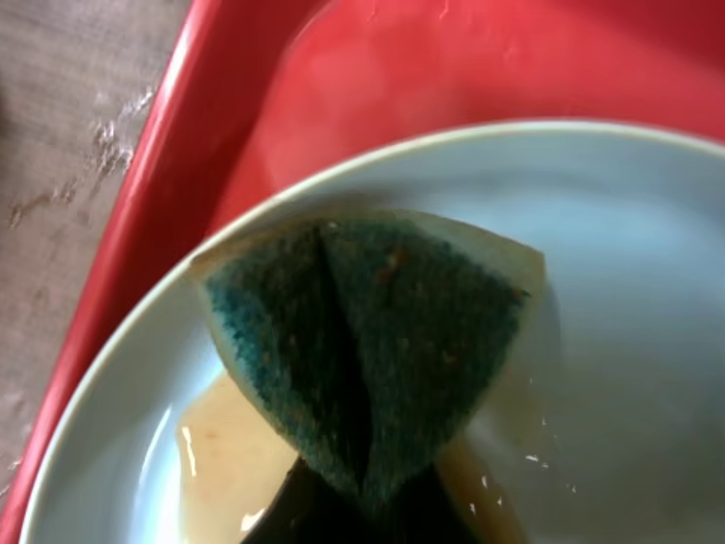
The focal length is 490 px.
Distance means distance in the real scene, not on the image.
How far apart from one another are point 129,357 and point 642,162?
0.097m

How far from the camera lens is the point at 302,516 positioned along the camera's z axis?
0.060m

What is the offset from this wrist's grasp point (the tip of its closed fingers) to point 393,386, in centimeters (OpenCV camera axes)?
(0.4, -1.9, -3.1)

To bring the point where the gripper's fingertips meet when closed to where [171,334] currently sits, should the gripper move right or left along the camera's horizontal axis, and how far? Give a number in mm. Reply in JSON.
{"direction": "left", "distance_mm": 35}

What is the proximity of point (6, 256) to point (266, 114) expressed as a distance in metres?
0.063

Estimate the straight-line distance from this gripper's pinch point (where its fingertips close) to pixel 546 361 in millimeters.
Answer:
40

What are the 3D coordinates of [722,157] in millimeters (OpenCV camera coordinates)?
(62, -20, 83)

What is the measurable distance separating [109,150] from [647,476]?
0.131 metres

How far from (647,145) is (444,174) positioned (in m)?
0.035

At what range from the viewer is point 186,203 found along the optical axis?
0.097 m

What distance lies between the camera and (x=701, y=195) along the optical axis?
8.8 centimetres

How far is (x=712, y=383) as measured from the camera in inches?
3.85

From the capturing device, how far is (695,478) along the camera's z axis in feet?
0.331

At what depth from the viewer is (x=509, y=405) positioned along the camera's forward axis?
0.099 meters

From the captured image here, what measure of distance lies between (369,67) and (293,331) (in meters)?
0.059

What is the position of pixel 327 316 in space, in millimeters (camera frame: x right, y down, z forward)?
(-5, 6, 66)

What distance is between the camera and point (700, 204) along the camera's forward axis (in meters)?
0.089

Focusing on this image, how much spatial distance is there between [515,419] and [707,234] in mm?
51

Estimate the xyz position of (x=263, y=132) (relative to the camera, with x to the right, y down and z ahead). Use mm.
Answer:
(-20, -28, 98)

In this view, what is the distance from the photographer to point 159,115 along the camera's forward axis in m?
0.088

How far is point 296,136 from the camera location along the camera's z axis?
99 millimetres
